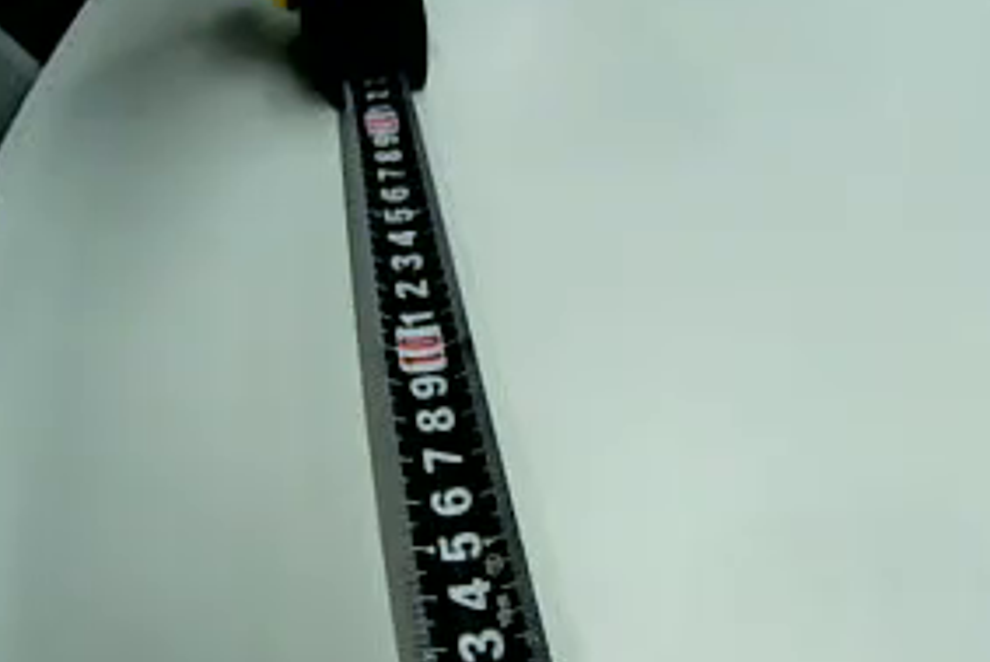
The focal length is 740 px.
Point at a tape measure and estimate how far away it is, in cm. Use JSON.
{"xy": [477, 649], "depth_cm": 13.1}
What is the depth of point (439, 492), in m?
0.153
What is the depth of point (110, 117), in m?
0.268
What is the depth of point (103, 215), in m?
0.227
